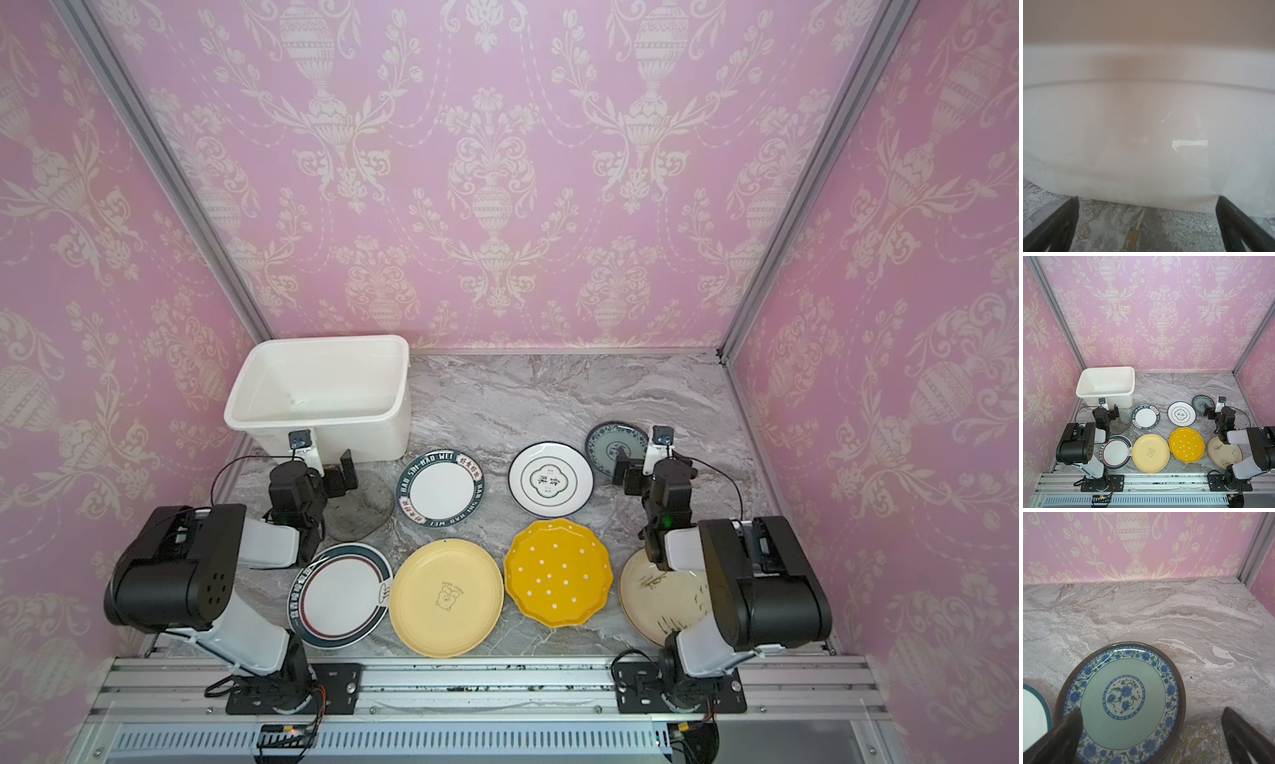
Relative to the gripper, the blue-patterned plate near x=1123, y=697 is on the left.
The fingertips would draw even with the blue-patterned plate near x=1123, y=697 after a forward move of seven centimetres.
